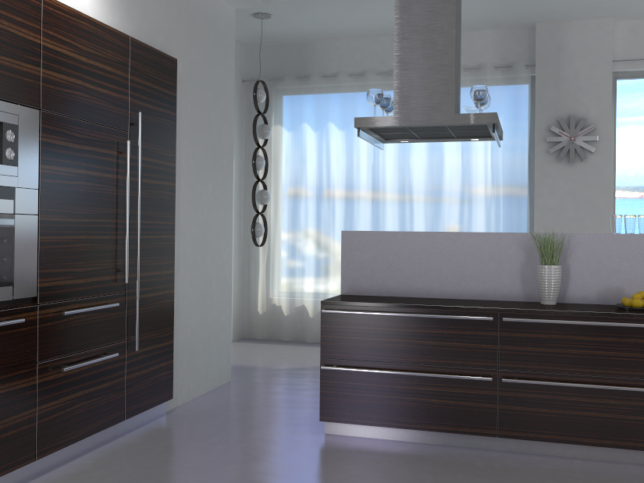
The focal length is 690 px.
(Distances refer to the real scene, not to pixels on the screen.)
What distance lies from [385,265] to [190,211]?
1.56 metres

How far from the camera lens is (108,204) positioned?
4140 mm

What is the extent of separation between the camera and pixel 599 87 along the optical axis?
6991 mm

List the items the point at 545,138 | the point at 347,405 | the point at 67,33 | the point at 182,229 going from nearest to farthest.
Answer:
the point at 67,33, the point at 347,405, the point at 182,229, the point at 545,138

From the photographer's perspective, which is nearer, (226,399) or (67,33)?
(67,33)

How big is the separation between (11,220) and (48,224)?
0.92 feet

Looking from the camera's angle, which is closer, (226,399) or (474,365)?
(474,365)

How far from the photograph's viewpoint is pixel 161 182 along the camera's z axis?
4715 millimetres

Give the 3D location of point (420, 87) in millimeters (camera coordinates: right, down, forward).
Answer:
(675, -1056, 4724)

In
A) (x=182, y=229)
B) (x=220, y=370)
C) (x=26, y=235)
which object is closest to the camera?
(x=26, y=235)

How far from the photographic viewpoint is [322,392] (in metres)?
4.39

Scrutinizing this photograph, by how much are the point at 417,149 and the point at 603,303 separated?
3.66 m

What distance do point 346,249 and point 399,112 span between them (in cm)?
101

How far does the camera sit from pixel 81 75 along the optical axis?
3869mm

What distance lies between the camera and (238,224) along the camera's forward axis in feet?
26.9

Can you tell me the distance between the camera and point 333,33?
7.65m

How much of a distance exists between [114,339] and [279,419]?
1278mm

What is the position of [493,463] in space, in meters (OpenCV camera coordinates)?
(0.96, 1.25, 3.89)

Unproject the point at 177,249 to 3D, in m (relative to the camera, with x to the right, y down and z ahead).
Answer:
(-1.05, 0.06, 5.06)

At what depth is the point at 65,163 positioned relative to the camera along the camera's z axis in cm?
375

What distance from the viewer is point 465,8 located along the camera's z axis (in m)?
6.75

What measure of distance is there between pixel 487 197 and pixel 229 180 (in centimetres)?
296

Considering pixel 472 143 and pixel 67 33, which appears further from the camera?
pixel 472 143
